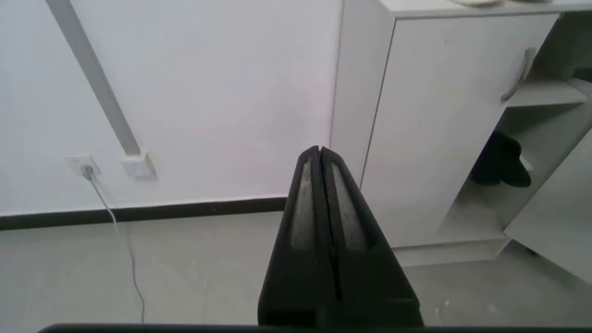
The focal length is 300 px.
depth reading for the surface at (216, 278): 982 millimetres
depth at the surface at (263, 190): 1079 millimetres
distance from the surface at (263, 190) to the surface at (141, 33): 602 millimetres
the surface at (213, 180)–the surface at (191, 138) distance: 184 millimetres
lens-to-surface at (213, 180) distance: 1021 millimetres
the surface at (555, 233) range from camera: 814 millimetres
